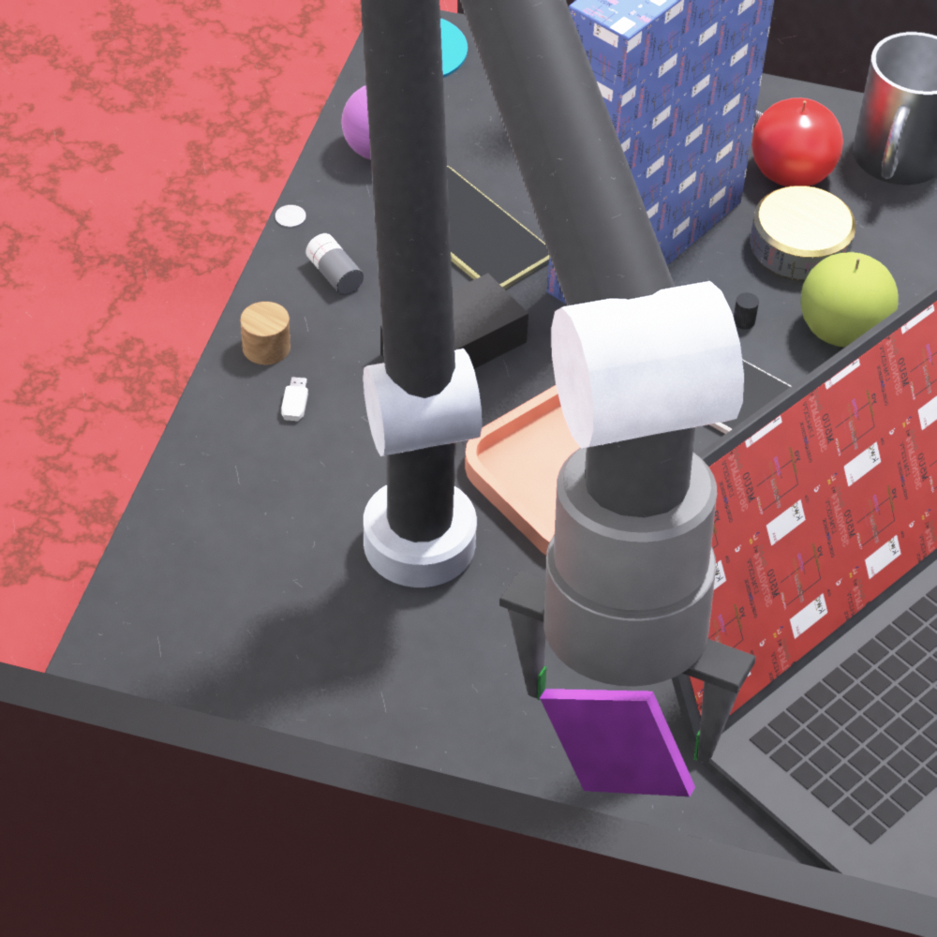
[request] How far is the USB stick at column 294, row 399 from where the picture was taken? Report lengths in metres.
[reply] The camera is 1.73 m from the USB stick at column 294, row 399.
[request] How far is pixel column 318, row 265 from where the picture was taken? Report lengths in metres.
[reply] The camera is 1.82 m from pixel column 318, row 265.
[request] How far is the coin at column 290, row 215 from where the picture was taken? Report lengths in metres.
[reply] The camera is 1.88 m from the coin at column 290, row 215.
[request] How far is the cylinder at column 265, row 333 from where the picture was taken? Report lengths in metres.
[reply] The camera is 1.75 m from the cylinder at column 265, row 333.
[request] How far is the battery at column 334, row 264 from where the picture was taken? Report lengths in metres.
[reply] The camera is 1.81 m from the battery at column 334, row 264.
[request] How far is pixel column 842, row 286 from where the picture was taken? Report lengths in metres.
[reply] The camera is 1.75 m from pixel column 842, row 286.
